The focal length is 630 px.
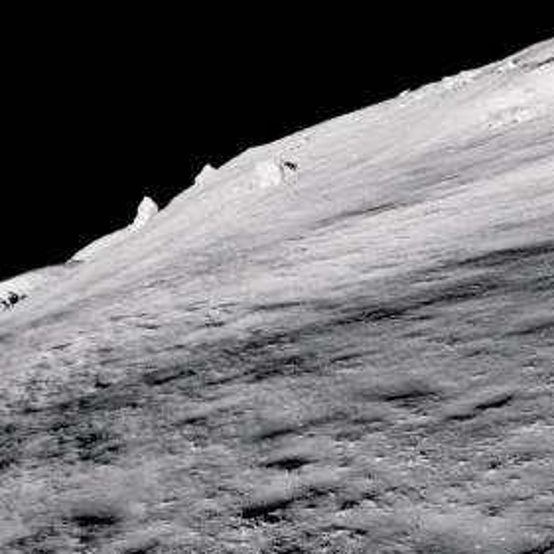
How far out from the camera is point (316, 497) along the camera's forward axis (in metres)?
5.93

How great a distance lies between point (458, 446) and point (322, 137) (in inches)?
2375

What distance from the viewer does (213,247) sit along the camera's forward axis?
41.4 m

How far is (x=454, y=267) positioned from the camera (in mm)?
16154

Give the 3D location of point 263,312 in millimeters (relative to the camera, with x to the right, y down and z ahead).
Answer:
(-460, 1108, 18410)

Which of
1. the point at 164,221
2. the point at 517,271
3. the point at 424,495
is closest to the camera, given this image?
the point at 424,495

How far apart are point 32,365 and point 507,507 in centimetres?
2167

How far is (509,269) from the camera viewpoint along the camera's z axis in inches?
550

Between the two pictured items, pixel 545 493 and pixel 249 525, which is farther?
pixel 249 525

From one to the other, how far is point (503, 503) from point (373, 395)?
359cm

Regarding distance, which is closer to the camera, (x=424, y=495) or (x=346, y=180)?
(x=424, y=495)

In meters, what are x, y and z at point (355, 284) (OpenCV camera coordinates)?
(2.10, 0.34, 18.06)

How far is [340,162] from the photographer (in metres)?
52.1

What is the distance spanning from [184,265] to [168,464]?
101 ft

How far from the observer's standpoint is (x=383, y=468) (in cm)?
617

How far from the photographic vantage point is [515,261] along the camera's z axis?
47.9 ft

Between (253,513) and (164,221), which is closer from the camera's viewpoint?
(253,513)

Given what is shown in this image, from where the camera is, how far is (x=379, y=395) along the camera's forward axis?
27.6 feet

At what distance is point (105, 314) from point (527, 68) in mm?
30854

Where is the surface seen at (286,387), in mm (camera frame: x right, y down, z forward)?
(136, 1824, 10173)

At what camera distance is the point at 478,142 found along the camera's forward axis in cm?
3729

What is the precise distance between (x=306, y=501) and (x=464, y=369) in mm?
3433

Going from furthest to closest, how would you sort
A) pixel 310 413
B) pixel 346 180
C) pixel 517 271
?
pixel 346 180 > pixel 517 271 > pixel 310 413
